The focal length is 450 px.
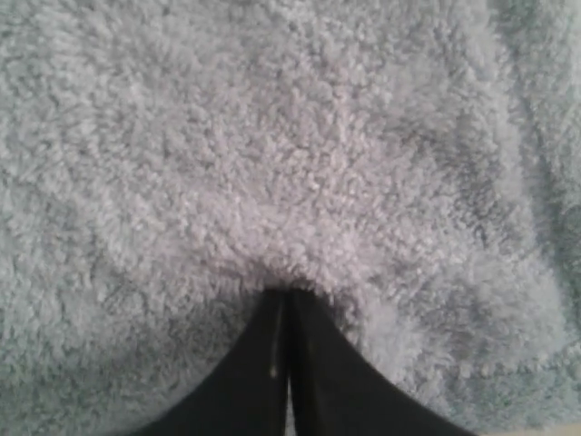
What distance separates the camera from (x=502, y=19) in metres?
0.101

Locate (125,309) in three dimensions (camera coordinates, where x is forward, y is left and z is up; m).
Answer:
(0.113, 0.041, -0.028)

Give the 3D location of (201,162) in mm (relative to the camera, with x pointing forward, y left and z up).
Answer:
(106, 20, 9)

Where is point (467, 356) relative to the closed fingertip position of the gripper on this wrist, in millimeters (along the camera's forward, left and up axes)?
(2, -49, -11)

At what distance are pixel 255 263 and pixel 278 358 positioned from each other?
3.2cm

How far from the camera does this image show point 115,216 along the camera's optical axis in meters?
0.107

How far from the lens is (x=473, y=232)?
0.112 m

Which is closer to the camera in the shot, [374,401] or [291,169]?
[374,401]

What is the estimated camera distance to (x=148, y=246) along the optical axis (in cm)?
10.9

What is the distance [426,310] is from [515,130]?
50 mm

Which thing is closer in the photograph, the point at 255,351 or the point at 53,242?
the point at 255,351

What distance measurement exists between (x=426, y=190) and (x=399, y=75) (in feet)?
0.092

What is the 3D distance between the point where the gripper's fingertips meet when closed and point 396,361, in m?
0.032

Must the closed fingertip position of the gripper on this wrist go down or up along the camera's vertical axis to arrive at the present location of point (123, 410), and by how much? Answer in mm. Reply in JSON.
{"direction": "down", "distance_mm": 24}

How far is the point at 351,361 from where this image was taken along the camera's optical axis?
0.265 feet

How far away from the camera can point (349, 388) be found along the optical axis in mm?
72

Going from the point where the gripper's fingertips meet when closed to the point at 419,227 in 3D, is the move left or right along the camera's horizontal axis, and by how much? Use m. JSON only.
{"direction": "right", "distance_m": 0.033}

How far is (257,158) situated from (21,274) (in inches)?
2.50

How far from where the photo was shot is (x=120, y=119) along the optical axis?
103 millimetres

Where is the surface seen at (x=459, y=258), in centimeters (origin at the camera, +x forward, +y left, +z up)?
(11.3, -4.3, -1.5)

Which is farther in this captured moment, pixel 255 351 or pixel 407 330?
pixel 407 330

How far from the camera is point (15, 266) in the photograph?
10.8 centimetres

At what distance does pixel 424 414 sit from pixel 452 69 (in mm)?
74

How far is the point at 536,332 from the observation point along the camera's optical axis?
0.119 m
